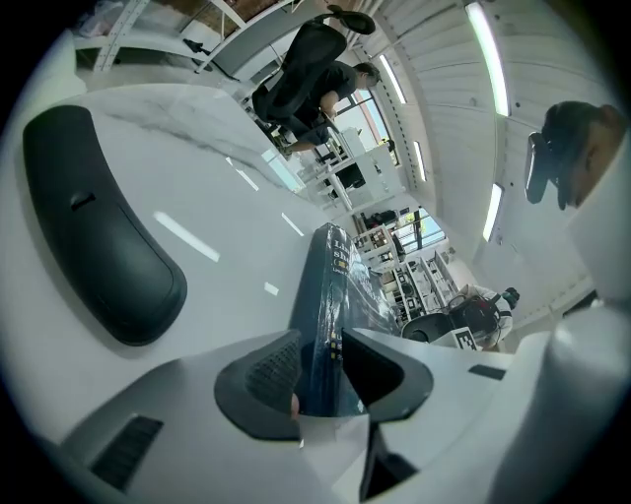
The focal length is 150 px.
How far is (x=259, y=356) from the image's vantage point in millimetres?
71
